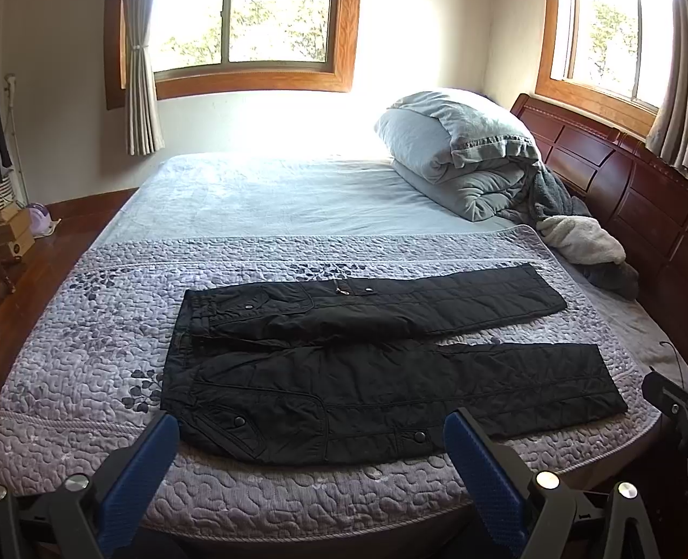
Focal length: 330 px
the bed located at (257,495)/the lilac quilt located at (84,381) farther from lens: lilac quilt
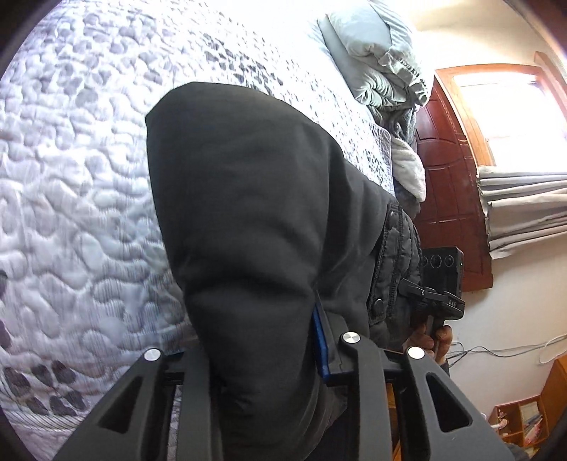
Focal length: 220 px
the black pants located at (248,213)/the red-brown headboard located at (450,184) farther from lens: red-brown headboard
